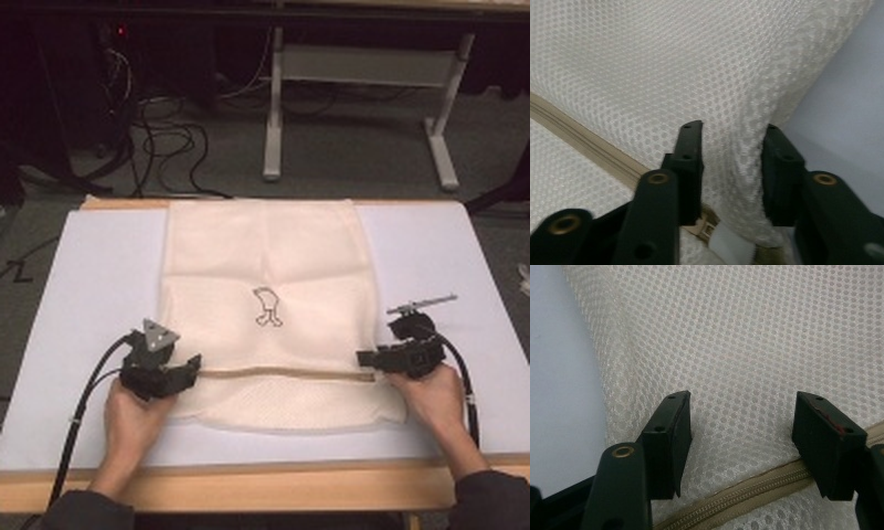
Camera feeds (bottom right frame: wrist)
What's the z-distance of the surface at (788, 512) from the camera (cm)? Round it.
9 centimetres
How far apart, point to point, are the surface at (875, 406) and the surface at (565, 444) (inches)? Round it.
6 inches
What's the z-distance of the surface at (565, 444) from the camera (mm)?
118 millimetres
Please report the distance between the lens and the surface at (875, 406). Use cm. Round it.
12 centimetres
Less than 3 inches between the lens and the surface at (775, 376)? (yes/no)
no
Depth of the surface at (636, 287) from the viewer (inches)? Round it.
6 inches
